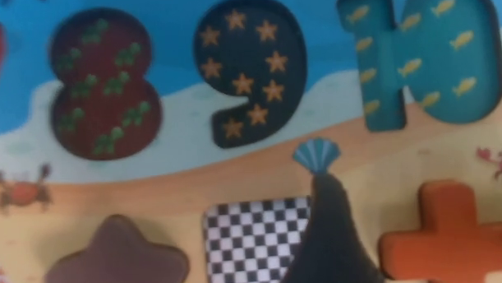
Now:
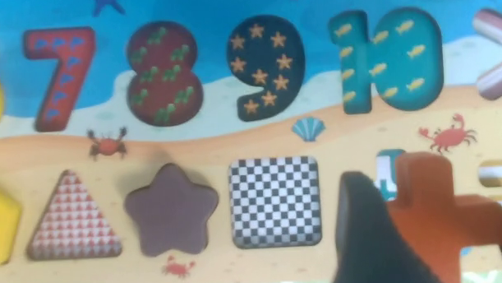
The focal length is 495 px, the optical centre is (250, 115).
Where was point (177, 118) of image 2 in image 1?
[126, 148]
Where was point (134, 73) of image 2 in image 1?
[60, 85]
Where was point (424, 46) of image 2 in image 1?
[472, 33]
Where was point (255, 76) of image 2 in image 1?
[236, 83]
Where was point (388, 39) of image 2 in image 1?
[421, 25]
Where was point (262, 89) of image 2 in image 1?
[247, 101]
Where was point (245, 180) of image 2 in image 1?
[227, 235]
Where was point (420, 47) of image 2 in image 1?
[467, 34]
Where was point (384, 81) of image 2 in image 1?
[421, 84]
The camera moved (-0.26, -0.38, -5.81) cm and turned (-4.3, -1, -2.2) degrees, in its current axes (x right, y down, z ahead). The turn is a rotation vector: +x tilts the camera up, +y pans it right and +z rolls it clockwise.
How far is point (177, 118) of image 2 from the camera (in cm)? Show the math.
In image 1: (126, 148)
Lens distortion: small
Corrected for the turn = (126, 148) rotated by (4.3, 1, 2.2) degrees = (135, 106)
Shift in x = 135 - 177 = -42 px
Pixels from centre = 135 - 250 = -115 px
Depth = (focal length * move right - pixels from centre * move ahead) / shift = (495 * (-0.26) - (-115) * (-5.81)) / (-42) = (-128.7 - 668.15) / (-42) = -796.85 / (-42) = 19.0 cm
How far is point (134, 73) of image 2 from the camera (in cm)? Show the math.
In image 1: (60, 85)
Lens distortion: small
Corrected for the turn = (60, 85) rotated by (4.3, 1, 2.2) degrees = (70, 41)
Shift in x = 70 - 134 = -64 px
Pixels from centre = 70 - 250 = -180 px
Depth = (focal length * move right - pixels from centre * move ahead) / shift = (495 * (-0.26) - (-180) * (-5.81)) / (-64) = (-128.7 - 1045.8) / (-64) = -1174.5 / (-64) = 18.4 cm
